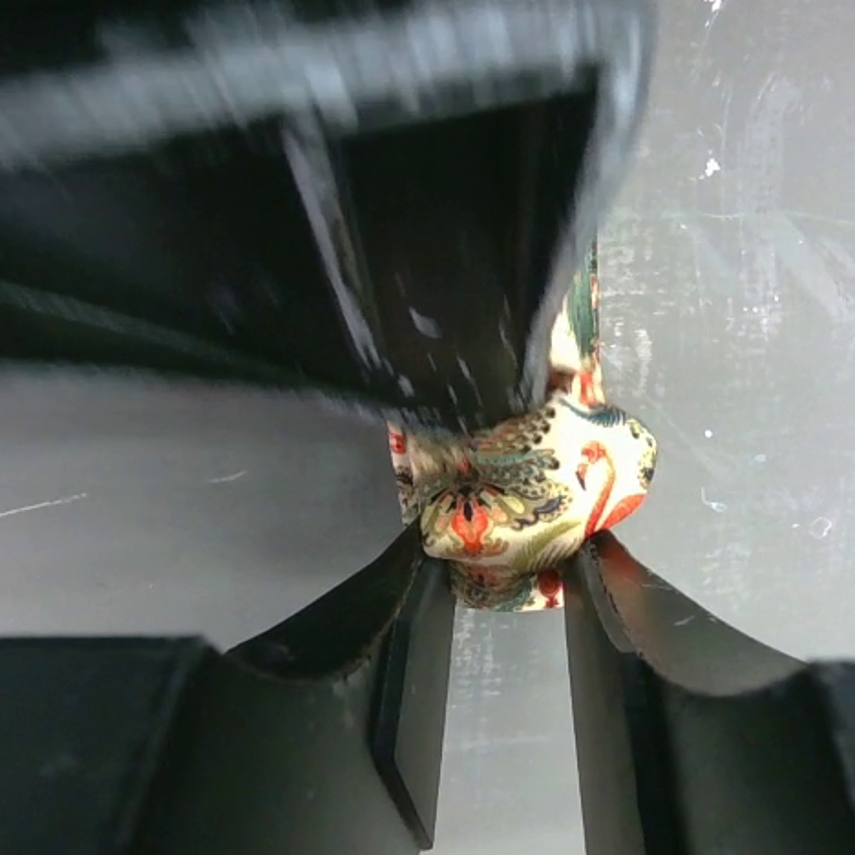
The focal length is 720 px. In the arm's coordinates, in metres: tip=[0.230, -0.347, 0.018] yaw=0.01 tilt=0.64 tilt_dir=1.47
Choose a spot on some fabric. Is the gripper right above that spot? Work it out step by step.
Fabric: at (512, 497)
Where the gripper would land: (507, 518)
Offset right in the image ≈ -0.001 m
Offset up in the image ≈ 0.015 m
Image right, in the arm's axes = (cos(yaw), sin(yaw)) = (cos(0.01), sin(0.01)) = (1.000, 0.010)
Image up, in the arm's axes = (-sin(yaw), cos(yaw)) = (-0.010, 1.000)
Move = offset right · image right + offset up · image up = -0.001 · (1.000, 0.010) + 0.015 · (-0.010, 1.000) = (-0.001, 0.015) m
Goal = tip + move = (0.230, -0.347) + (-0.001, 0.015) = (0.229, -0.332) m
Length of the move = √((-0.001)² + 0.015²) = 0.015 m
Lined up (within 0.02 m)? 0.015 < 0.02, so yes
